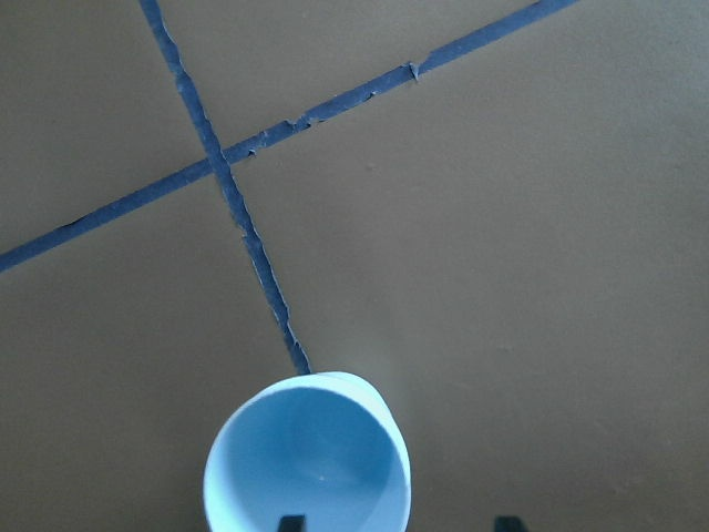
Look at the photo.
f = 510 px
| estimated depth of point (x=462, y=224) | 11.3 in |
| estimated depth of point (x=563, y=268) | 11.0 in |
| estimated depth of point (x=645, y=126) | 11.0 in |
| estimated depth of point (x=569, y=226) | 11.0 in |
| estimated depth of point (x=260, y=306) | 11.6 in |
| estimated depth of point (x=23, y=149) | 12.3 in |
